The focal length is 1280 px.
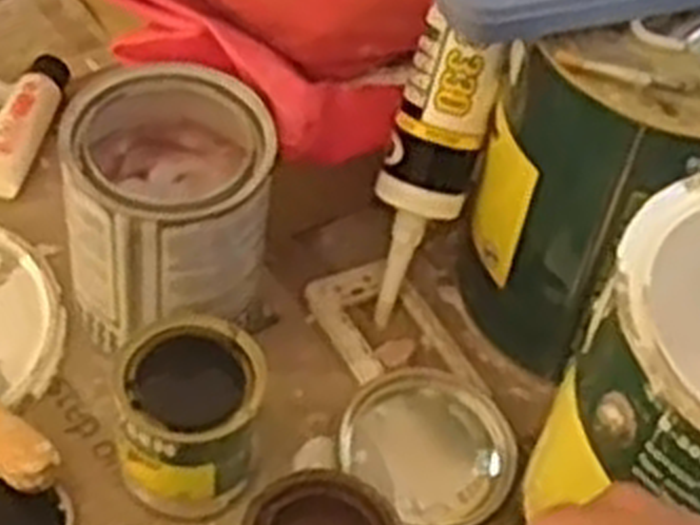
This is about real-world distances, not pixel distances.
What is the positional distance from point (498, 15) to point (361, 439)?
9.01 inches

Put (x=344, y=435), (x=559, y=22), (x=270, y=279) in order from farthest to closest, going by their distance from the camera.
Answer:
(x=270, y=279)
(x=344, y=435)
(x=559, y=22)

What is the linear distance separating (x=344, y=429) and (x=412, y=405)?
0.044 meters

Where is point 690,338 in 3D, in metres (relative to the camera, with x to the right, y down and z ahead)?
(0.168, 0.038, 0.641)

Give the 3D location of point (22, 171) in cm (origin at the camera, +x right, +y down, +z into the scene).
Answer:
(-19.6, -5.4, 76.0)

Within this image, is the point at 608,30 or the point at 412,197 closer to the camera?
the point at 608,30

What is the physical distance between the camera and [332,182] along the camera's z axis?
80.4 cm

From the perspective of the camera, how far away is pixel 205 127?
69.0 centimetres

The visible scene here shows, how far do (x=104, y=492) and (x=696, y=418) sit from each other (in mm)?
311

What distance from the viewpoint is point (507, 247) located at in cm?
68.0

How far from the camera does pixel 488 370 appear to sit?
725 mm

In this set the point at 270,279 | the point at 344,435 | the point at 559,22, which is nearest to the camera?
the point at 559,22

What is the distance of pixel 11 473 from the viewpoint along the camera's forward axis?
61.8cm

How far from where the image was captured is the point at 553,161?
716mm

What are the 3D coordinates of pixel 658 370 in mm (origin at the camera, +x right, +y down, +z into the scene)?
(114, 40, 480)

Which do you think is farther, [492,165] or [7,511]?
[492,165]

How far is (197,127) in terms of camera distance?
0.689m

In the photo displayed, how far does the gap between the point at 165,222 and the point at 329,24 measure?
16.9 cm

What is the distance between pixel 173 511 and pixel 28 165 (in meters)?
0.245

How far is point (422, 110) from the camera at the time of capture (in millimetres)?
675

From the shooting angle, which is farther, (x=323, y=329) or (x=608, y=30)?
(x=323, y=329)

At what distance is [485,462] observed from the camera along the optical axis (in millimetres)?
681

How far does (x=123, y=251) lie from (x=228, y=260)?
0.193ft
